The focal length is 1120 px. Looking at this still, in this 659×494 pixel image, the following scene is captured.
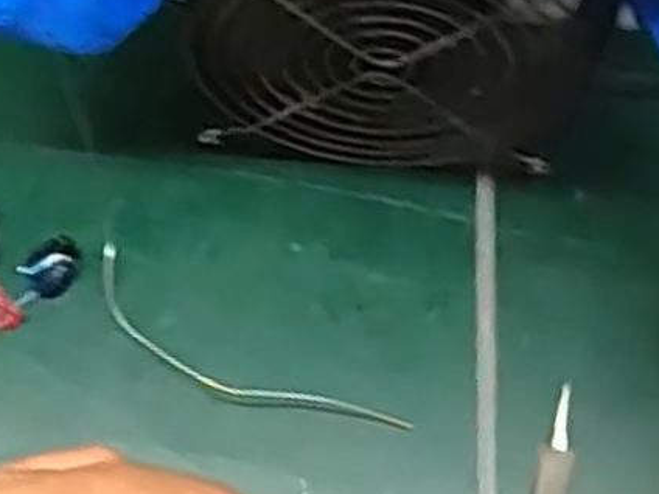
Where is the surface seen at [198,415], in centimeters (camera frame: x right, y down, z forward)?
(-4.0, 5.1, 34.3)

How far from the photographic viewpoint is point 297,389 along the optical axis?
1.138 feet

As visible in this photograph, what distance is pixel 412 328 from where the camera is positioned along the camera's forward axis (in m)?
0.355

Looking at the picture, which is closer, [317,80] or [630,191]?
[317,80]

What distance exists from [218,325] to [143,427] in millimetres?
38

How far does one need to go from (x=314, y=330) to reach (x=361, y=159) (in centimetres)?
6.4

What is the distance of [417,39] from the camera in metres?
0.315

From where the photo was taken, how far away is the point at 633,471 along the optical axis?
1.115 ft

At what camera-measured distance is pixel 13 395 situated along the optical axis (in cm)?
34.6

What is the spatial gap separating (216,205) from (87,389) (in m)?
0.072

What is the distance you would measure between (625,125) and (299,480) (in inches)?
6.28

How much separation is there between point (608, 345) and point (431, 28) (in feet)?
0.380

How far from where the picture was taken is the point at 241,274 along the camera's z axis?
358 millimetres

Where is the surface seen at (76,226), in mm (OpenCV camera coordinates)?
(-82, -7, 362)

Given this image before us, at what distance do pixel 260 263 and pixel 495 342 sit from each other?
0.253 ft

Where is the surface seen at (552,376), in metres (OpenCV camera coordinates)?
(0.067, 0.039, 0.348)

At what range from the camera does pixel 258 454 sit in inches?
13.32

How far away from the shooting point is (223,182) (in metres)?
0.372

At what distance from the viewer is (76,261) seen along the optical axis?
0.355 meters
